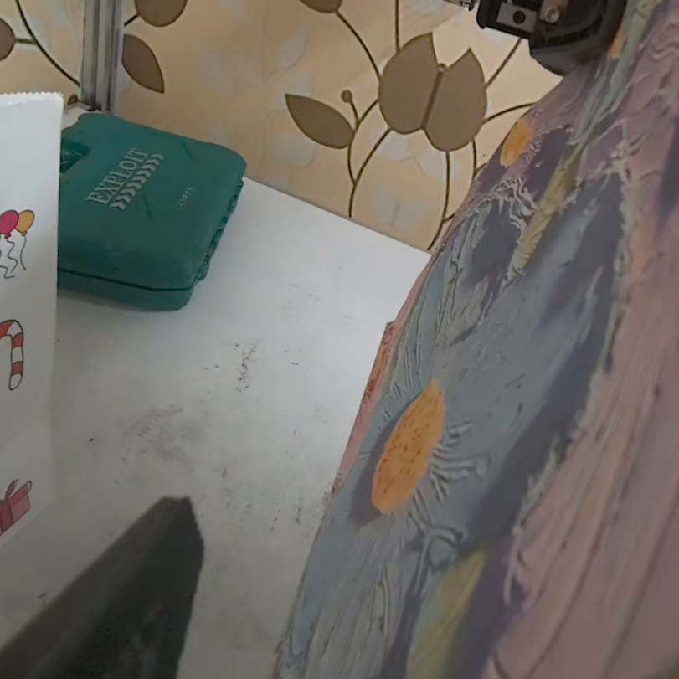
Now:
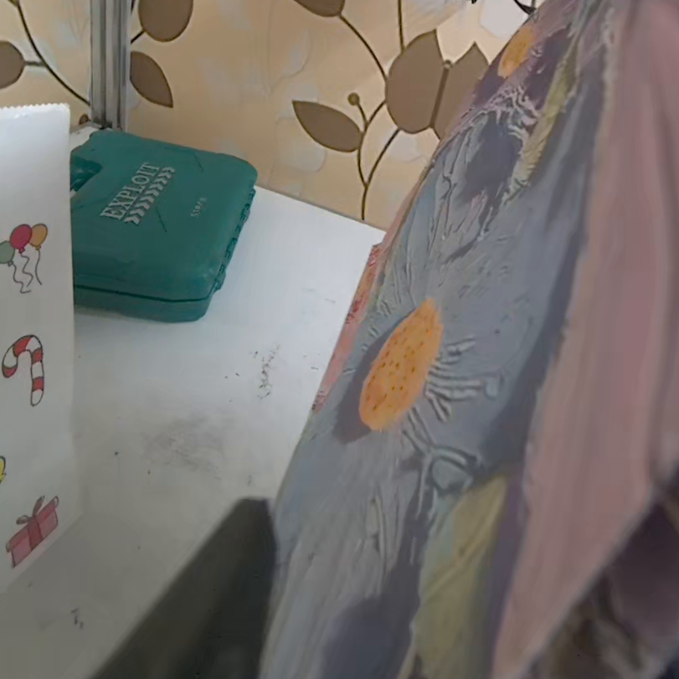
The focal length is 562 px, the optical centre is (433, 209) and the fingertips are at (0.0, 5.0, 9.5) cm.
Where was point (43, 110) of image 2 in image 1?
[36, 99]
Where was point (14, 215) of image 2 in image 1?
[2, 200]
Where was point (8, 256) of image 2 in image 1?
out of view
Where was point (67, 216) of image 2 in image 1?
[55, 202]
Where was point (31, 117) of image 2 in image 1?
[25, 105]
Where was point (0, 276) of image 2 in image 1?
out of view
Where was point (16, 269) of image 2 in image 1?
[1, 254]
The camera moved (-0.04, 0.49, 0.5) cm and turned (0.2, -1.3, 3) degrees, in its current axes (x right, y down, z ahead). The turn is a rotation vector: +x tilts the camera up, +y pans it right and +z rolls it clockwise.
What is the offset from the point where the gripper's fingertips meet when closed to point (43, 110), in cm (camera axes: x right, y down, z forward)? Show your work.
In image 1: (36, 99)
Lens distortion: small
Without the rotation = (36, 99) rotated by (-0.2, 1.3, -3) degrees = (50, 123)
Parallax in y = 123 − 110 = 13 px
Pixels from centre = 123 − 209 = -86 px
Depth = (focal length × move down − pixels from centre × move ahead) / parallax = (562 × 0.49 − (-86) × 0.5) / 13 = (275.38 − (-43)) / 13 = 318.38 / 13 = 24.5 cm
Right of the camera ≈ -17.0 cm
Down from the camera ≈ -4.1 cm
Offset = (right, down, depth) − fingertips = (-17.0, -4.1, 24.5) − (0.0, 5.0, 9.5) = (-17.0, -9.1, 15.0) cm
Would closing now pinch that exact spot? no
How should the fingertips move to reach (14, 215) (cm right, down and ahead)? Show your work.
In image 1: (2, 200)
Lens distortion: small
Without the rotation = (2, 200) rotated by (-0.2, 1.3, -3) degrees = (22, 224)
Parallax in y = 224 − 215 = 9 px, too small to triangulate
Depth ≈ 24.7 cm
Right of the camera = (x − centre x) × depth / focal length = (14 − 433) × 24.7 / 562 = -18.4 cm
Down from the camera = (y − centre y) × depth / focal length = (215 − 209) × 24.7 / 562 = 0.3 cm
Offset = (right, down, depth) − fingertips = (-18.4, 0.3, 24.7) − (0.0, 5.0, 9.5) = (-18.4, -4.7, 15.2) cm
Would closing now pinch that exact spot? no
